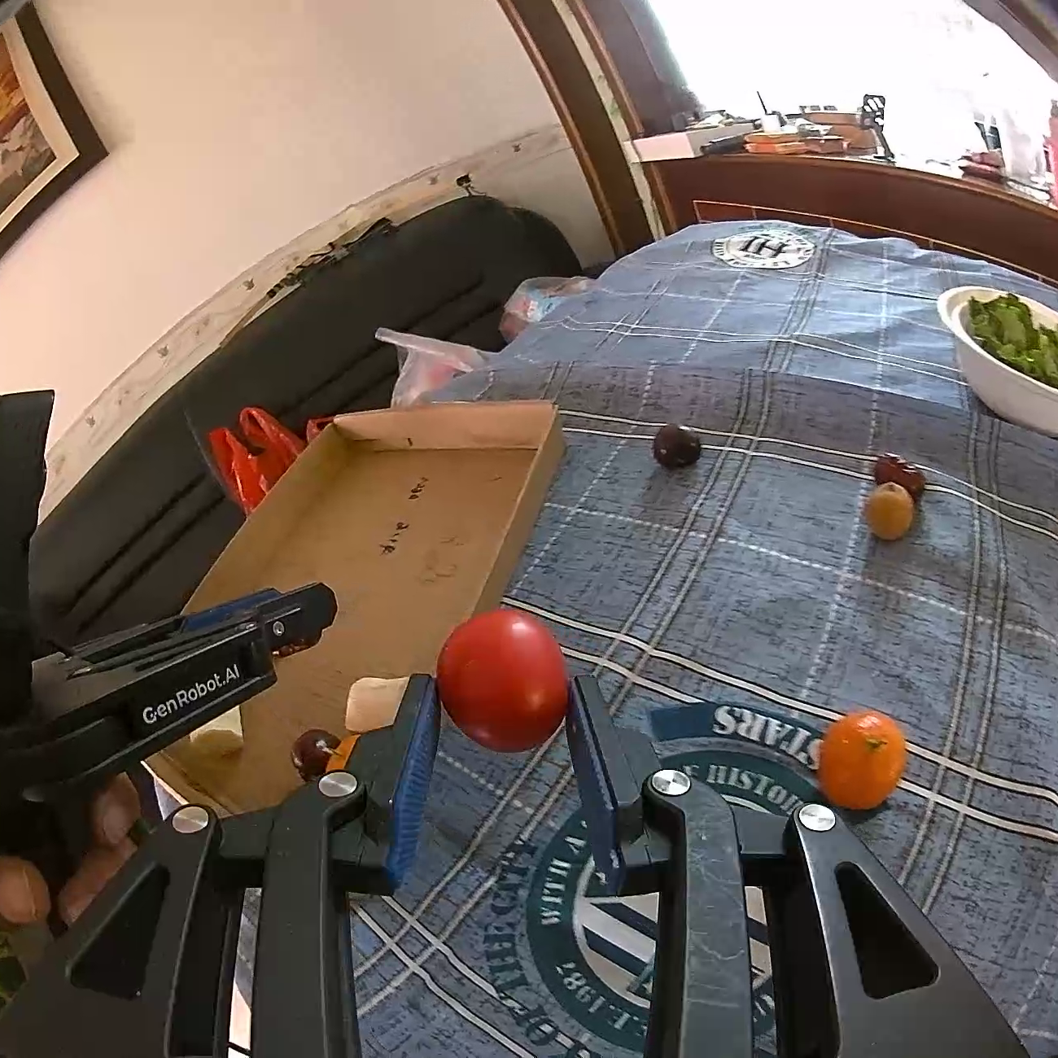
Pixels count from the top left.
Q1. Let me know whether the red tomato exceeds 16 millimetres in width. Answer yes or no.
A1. Yes.

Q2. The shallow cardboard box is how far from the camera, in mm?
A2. Around 332 millimetres.

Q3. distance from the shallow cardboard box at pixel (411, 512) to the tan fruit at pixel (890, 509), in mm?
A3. Around 285 millimetres.

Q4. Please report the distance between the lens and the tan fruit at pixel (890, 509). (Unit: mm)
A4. Around 180 millimetres.

